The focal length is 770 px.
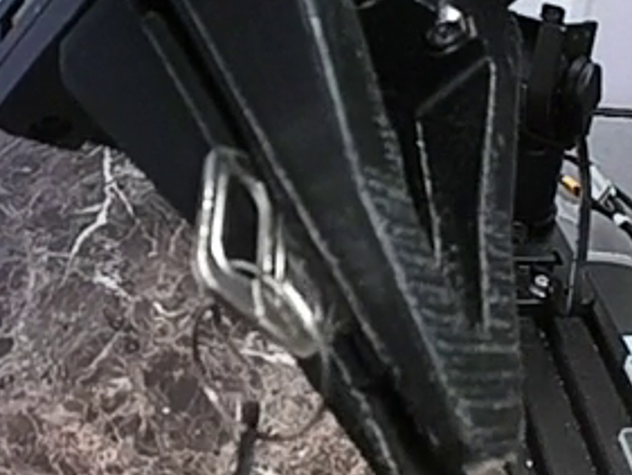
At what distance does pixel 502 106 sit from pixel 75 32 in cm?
6.7

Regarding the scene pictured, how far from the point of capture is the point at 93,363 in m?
0.361

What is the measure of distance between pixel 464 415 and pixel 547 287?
35.3 cm

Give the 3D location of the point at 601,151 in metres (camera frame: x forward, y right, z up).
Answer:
(0.610, 0.238, 0.066)

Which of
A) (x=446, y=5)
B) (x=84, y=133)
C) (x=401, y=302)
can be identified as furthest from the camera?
(x=84, y=133)

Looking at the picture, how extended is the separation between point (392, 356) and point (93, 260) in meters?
0.372

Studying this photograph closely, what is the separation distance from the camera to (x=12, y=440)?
1.020 ft

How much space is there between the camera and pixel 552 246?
0.463m

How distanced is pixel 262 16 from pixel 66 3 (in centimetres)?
3.9

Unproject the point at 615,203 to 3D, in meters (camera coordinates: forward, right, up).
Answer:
(0.497, 0.202, 0.019)

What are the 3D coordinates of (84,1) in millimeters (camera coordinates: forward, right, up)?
(106, -34, 34)

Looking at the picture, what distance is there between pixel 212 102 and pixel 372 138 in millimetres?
21

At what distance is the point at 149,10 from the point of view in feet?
0.324

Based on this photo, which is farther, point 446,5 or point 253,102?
point 446,5

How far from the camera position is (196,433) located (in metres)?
0.331

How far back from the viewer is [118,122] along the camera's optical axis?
10.4 centimetres

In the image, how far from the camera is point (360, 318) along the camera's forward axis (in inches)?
3.50

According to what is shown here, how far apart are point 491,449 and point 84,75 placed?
0.075 metres

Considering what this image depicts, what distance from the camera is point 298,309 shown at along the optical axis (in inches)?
3.41

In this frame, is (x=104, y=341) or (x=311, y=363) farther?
(x=104, y=341)

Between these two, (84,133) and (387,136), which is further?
(84,133)

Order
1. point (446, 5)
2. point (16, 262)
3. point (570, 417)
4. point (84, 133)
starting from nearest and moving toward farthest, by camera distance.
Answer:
1. point (446, 5)
2. point (84, 133)
3. point (570, 417)
4. point (16, 262)

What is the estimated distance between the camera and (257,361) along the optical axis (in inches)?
14.75
